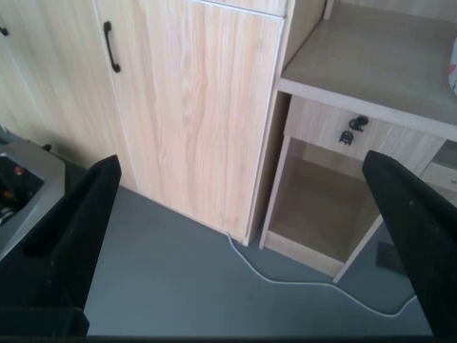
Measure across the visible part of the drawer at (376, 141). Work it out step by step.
True span ≈ 27.7 cm
Edges: (288, 116), (428, 157)
Span in pixels = √((428 − 288)² + (157 − 116)²) = 146 px
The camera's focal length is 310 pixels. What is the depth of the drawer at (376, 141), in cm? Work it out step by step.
Distance from the camera = focal length × true span ÷ span in pixels = 310 × 27.7 ÷ 146 = 58.8 cm
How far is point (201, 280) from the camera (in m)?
1.024
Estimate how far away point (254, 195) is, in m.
0.874
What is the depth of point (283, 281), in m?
1.026
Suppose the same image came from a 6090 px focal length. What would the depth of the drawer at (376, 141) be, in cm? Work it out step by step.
Distance from the camera = focal length × true span ÷ span in pixels = 6090 × 27.7 ÷ 146 = 1155.4 cm
